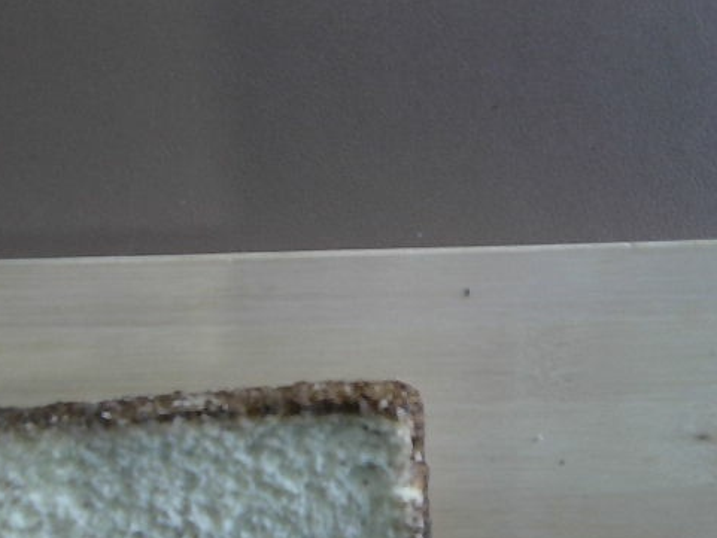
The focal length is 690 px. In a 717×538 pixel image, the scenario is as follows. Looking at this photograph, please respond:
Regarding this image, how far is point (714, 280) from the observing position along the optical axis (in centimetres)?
15.3

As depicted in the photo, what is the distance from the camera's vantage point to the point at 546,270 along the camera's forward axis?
0.15m

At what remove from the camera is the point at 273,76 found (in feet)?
0.56

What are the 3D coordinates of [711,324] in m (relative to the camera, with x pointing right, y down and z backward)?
(0.079, 0.012, -0.153)

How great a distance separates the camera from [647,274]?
15.4 centimetres

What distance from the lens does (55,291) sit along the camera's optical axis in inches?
6.39

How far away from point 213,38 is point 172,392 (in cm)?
8.8

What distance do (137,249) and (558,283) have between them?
0.10 m

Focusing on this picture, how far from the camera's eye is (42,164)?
176 millimetres

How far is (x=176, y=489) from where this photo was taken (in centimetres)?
14.6

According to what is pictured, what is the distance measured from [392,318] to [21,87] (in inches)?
4.37

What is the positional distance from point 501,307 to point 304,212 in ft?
0.18

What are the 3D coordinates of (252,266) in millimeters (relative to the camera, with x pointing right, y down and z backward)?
(-25, -1, -160)

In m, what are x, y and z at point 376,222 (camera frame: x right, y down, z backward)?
(0.004, -0.011, -0.171)

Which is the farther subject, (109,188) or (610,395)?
(109,188)

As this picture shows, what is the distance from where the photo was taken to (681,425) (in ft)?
0.50

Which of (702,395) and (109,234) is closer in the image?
(702,395)

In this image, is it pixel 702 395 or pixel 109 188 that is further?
pixel 109 188

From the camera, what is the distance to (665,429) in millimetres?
154

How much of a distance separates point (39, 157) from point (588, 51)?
0.14 metres

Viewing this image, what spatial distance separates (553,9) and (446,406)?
0.324 feet
